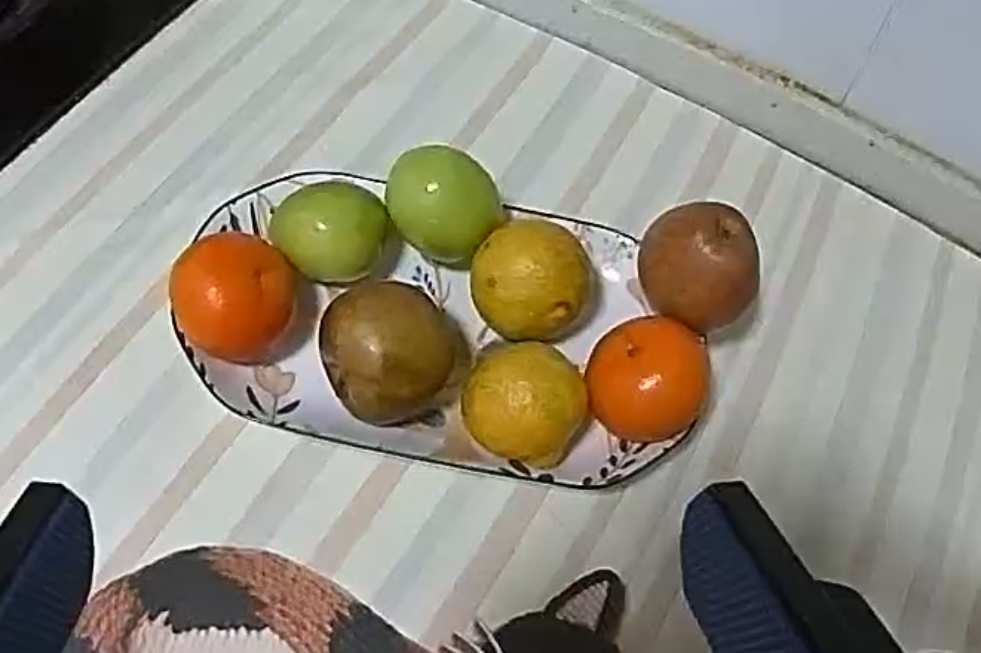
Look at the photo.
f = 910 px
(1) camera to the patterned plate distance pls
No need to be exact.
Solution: 447mm or so.
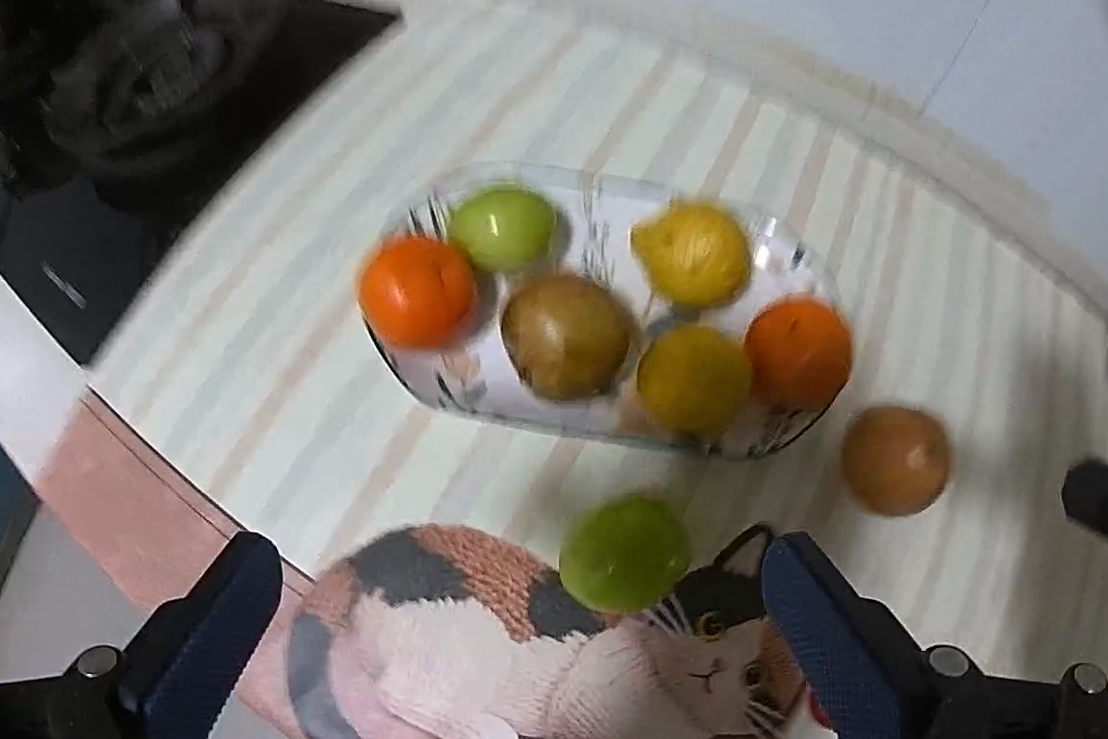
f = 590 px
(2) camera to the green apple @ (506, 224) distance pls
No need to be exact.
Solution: 304mm or so.
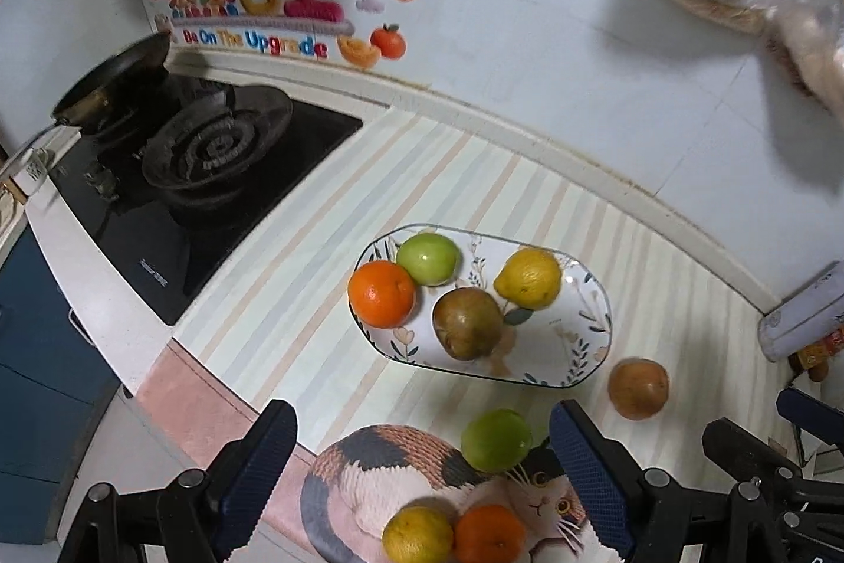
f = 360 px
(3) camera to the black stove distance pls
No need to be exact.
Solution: 392mm or so.
